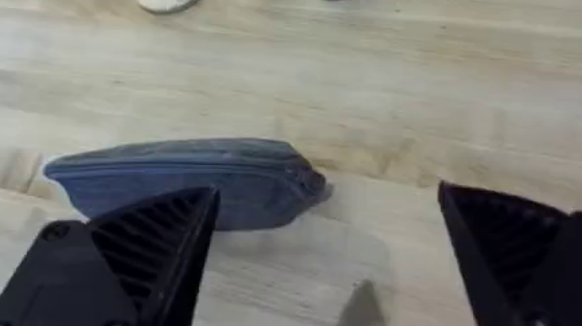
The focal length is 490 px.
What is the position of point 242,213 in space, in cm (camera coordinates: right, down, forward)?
(-4.1, 4.4, 42.9)

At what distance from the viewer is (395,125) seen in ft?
1.506

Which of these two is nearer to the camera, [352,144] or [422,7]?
[352,144]

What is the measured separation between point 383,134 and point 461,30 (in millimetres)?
140

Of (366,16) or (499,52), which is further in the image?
(366,16)

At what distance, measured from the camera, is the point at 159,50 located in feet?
1.880

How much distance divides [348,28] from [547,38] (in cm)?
19.7

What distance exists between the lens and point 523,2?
480 mm

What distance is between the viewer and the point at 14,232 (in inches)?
20.34

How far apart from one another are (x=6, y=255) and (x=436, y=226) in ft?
1.368

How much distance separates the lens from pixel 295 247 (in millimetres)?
436

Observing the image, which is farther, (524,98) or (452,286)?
(524,98)

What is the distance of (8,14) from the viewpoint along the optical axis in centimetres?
66.3

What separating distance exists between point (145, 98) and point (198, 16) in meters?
0.117

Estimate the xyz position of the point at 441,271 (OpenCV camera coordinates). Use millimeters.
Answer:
(123, 89, 396)

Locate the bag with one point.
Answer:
[190,179]

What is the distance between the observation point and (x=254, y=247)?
44.6 centimetres

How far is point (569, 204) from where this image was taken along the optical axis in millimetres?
391
